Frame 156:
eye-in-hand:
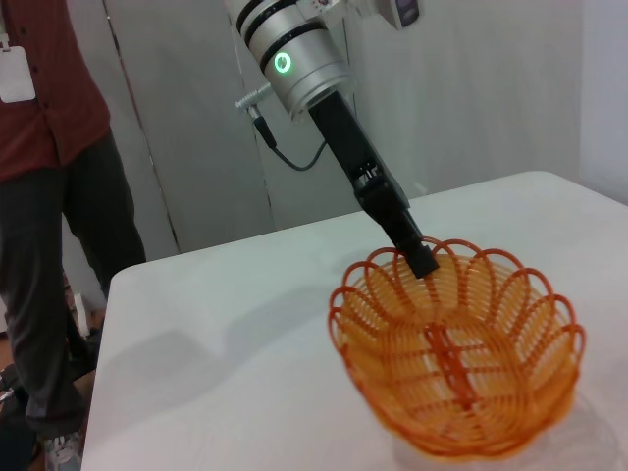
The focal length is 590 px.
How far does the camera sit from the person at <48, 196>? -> approx. 122 cm
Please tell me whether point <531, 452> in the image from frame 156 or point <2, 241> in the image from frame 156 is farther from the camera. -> point <2, 241> in the image from frame 156
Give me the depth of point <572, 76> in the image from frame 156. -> approx. 81 cm
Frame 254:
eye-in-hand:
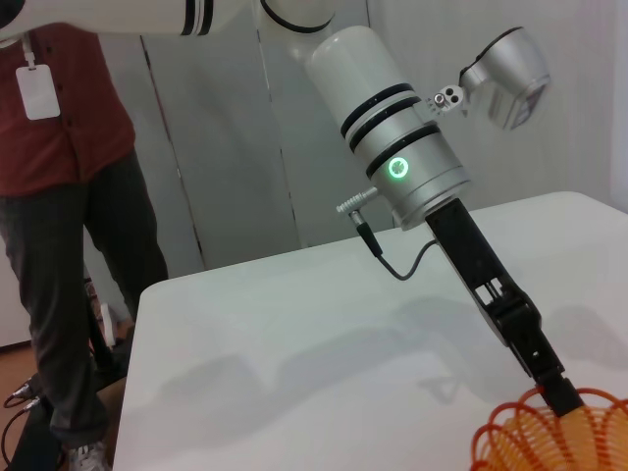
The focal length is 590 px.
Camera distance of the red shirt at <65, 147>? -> approx. 120 cm
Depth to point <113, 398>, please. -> approx. 174 cm
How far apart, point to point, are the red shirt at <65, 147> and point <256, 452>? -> approx. 94 cm
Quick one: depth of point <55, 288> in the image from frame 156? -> approx. 129 cm
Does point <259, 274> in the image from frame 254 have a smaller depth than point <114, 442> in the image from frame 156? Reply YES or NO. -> NO
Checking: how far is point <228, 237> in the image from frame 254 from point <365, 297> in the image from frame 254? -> approx. 158 cm
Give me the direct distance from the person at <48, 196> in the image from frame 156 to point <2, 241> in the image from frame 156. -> approx. 12 cm
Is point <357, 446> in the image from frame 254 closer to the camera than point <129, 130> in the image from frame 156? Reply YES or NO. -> YES
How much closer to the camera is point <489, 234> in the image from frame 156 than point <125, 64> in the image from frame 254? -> 115 cm
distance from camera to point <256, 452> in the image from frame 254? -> approx. 45 cm
